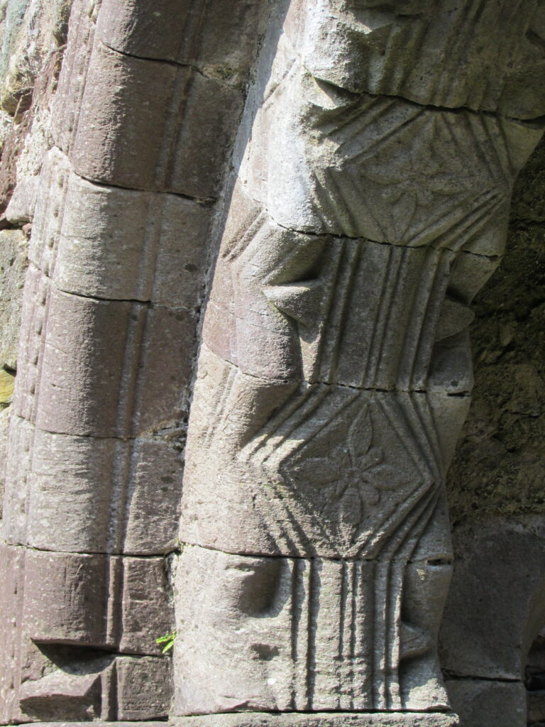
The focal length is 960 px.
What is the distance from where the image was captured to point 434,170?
7.50ft

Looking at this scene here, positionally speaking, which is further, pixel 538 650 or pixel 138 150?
pixel 538 650

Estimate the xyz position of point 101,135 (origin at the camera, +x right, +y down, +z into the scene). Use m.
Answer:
(-0.45, -0.60, 2.54)

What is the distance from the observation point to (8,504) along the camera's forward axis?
2.86 meters

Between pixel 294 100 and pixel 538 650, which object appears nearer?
pixel 294 100

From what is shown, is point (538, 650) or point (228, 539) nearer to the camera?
point (228, 539)

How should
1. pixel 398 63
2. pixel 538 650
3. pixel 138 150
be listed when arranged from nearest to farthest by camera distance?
pixel 398 63 < pixel 138 150 < pixel 538 650

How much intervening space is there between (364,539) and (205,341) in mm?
689

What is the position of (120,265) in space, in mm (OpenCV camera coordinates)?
(-416, -270, 2639)

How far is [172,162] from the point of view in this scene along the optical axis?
8.59 ft

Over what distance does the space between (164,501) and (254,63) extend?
49.0 inches

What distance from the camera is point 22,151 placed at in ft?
11.1

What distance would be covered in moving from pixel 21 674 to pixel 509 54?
2.09 m

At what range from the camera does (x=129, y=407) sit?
2725mm

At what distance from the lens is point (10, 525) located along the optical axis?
283cm

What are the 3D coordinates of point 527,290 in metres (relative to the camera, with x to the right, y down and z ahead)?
(0.82, -0.24, 3.09)

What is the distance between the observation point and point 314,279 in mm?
2398

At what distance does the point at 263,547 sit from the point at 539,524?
1.07 metres

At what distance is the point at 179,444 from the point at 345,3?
1292 millimetres

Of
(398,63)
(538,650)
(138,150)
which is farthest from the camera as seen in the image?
(538,650)

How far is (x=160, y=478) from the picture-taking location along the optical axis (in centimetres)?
276

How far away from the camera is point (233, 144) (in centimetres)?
265

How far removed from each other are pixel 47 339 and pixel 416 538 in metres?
1.15
